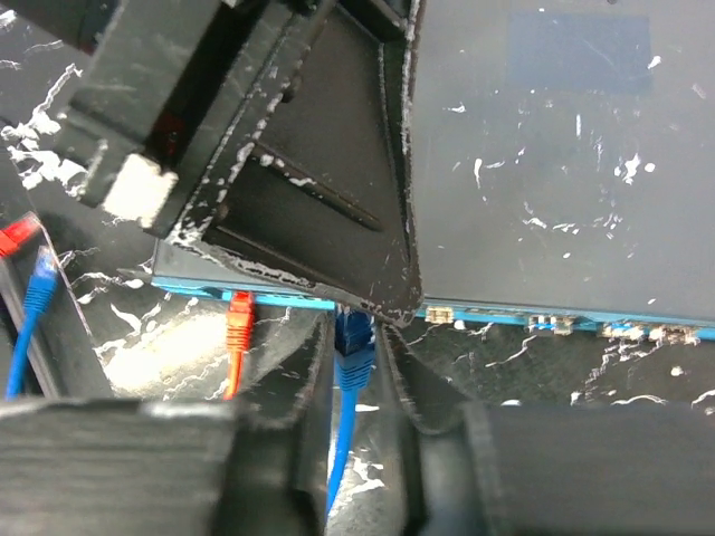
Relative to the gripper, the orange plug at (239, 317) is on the left.
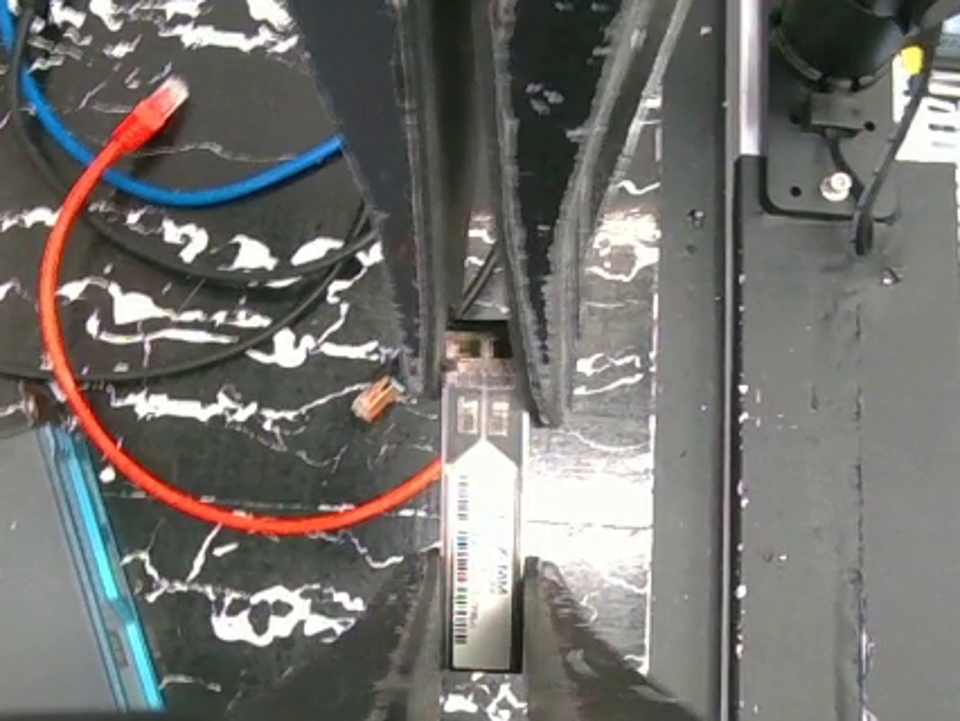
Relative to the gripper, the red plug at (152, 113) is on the left.
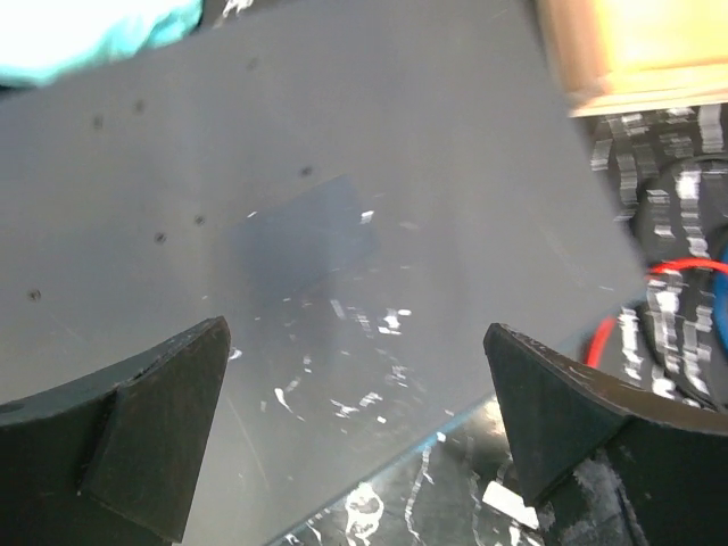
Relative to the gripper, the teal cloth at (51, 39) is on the left.
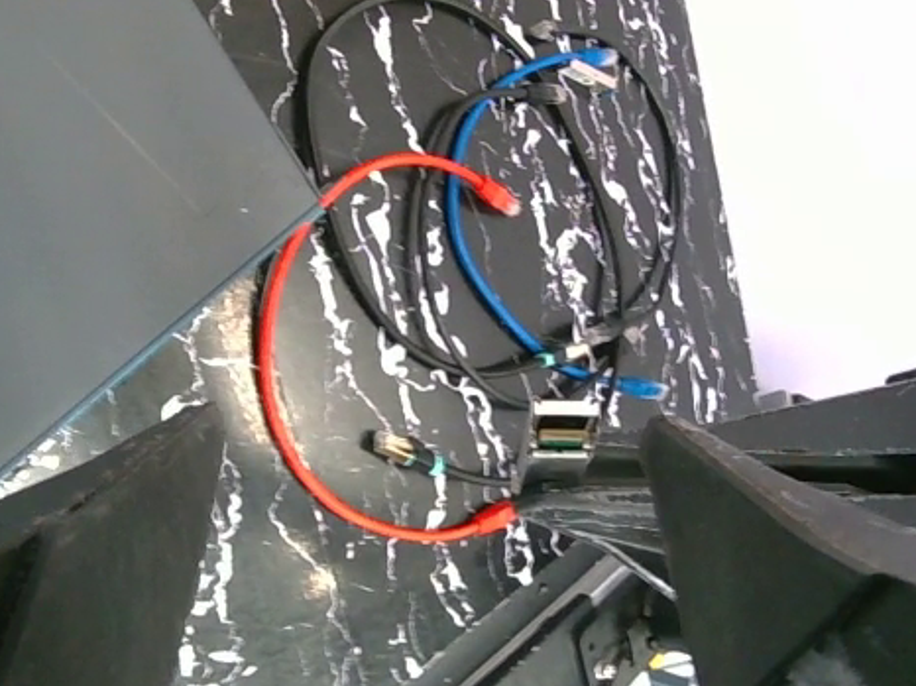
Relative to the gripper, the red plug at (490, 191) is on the right.
